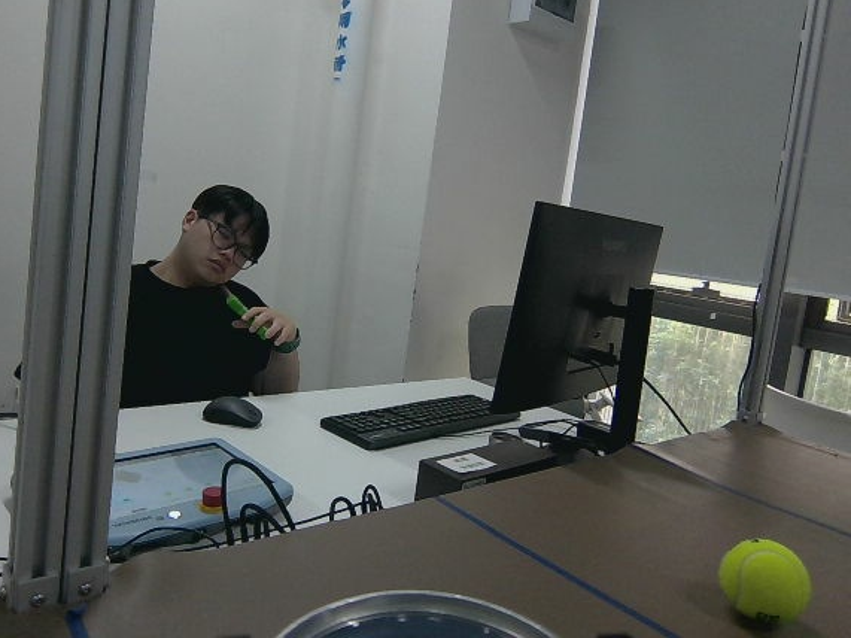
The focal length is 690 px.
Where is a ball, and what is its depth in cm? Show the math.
Location: (766, 582)
Edge pixels: (737, 609), (793, 553)
Span in pixels = sqrt((793 - 737)**2 + (609 - 553)**2) = 79 px
True span ~ 6.6 cm
Depth = focal length * true span / span in pixels = 690 * 6.6 / 79 = 57.6 cm
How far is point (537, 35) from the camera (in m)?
2.60
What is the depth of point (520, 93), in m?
2.60
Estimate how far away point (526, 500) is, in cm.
79.0
